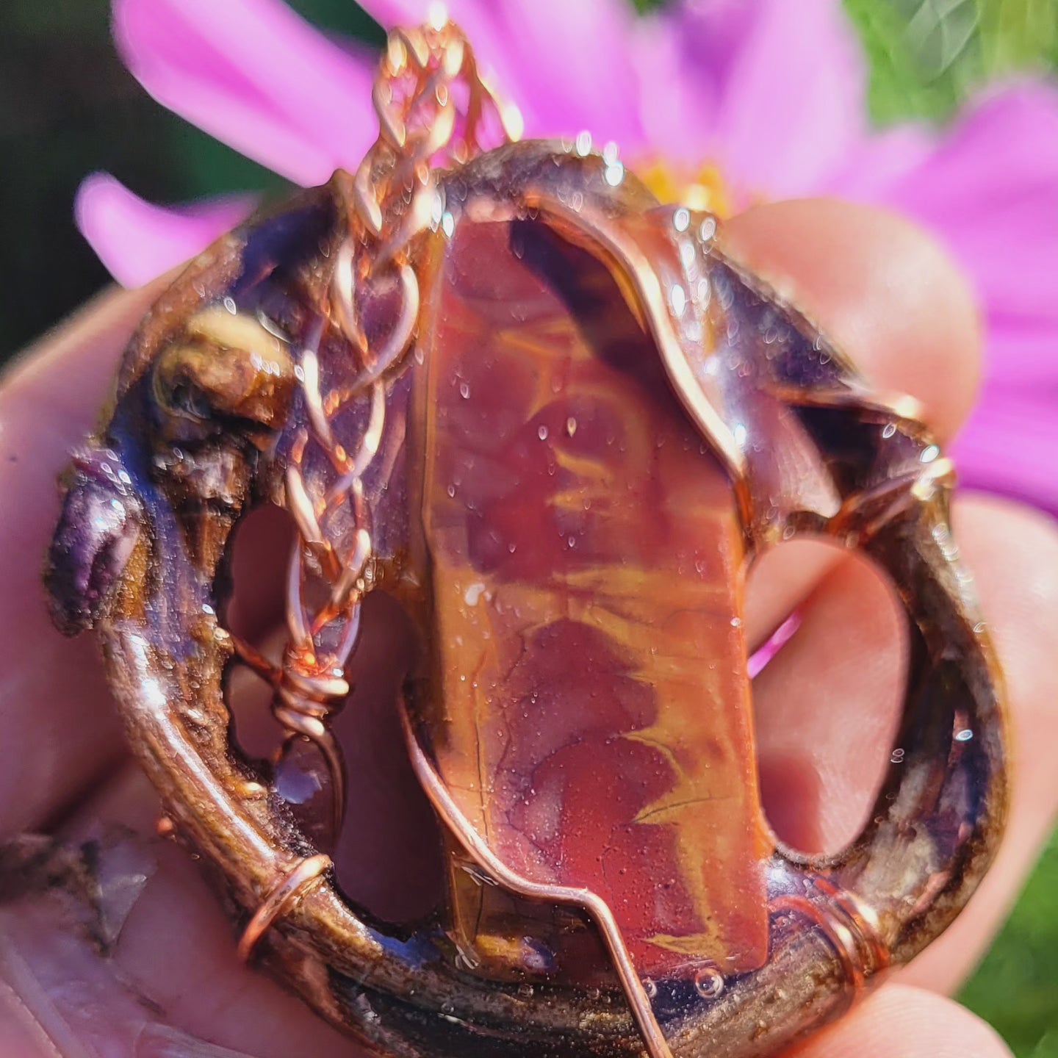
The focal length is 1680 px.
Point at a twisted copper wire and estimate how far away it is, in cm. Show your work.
Location: (364, 264)
Opposite edges: (332, 822), (434, 29)
Size in the image = sqrt((434 - 332)^2 + (822 - 29)^2) = 800 px
Actual size ≈ 4.3 cm
Depth = focal length * actual size / size in the image = 1680 * 4.3 / 800 = 9.0 cm
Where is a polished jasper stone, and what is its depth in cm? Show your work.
Location: (585, 617)
Opposite edges: (511, 225), (649, 971)
Size in the image = sqrt((649 - 511)^2 + (971 - 225)^2) = 759 px
Actual size ≈ 4.1 cm
Depth = focal length * actual size / size in the image = 1680 * 4.1 / 759 = 9.1 cm
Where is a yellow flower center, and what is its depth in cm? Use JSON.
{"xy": [689, 186], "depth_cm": 11.5}
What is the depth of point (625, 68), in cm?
11.2
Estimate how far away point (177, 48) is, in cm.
10.6
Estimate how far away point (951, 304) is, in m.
0.10
